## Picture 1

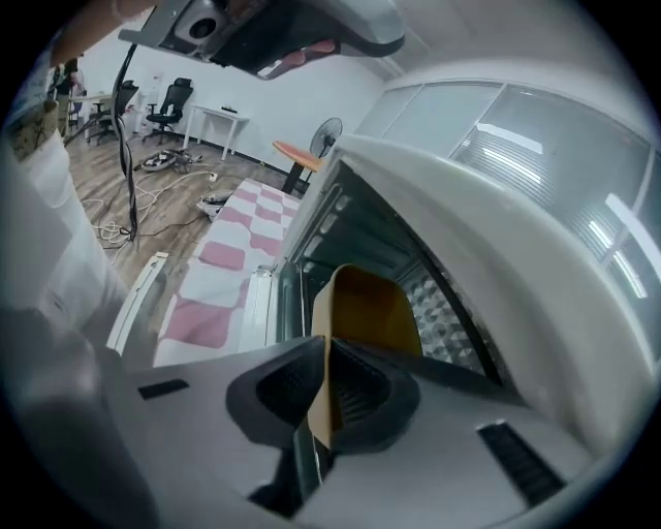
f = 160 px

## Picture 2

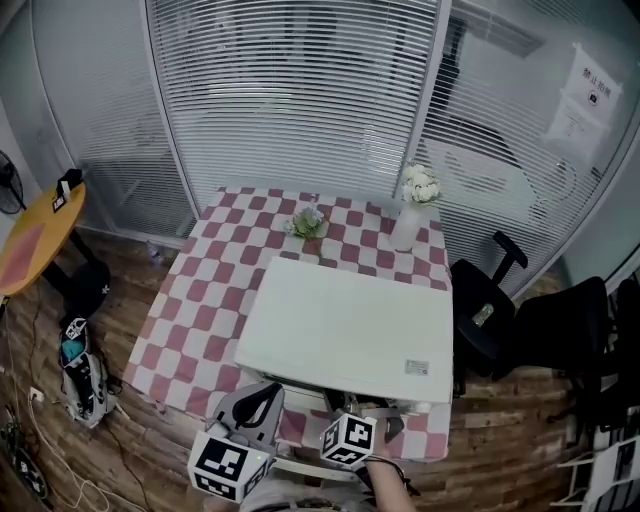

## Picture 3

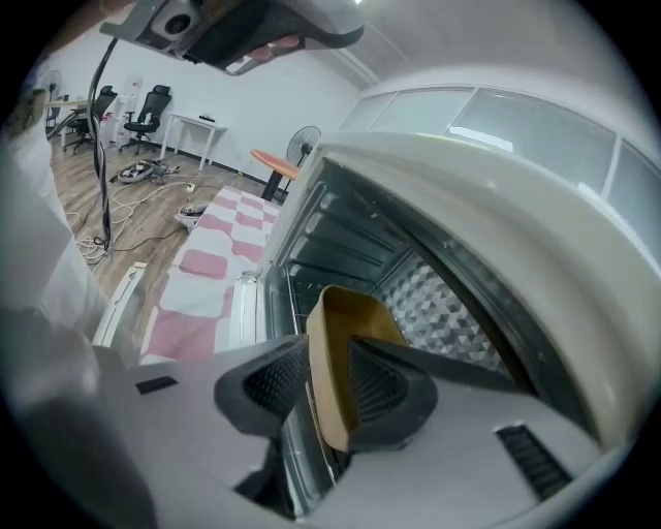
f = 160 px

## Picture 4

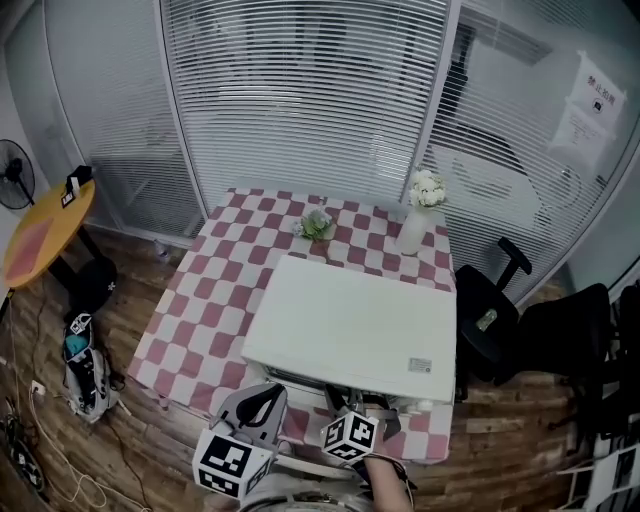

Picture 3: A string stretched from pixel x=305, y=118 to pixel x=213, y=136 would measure 160 cm.
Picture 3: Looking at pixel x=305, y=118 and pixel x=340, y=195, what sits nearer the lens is pixel x=340, y=195.
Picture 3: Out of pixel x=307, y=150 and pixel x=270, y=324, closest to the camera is pixel x=270, y=324.
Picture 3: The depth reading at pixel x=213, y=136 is 182 cm.
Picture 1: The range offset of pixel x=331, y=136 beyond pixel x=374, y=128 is 43 cm.
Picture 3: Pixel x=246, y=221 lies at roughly 40 cm from the camera.
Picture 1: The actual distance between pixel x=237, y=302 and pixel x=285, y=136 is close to 304 cm.
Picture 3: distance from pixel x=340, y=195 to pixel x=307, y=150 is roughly 281 cm
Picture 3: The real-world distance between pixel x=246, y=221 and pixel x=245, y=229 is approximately 4 cm.
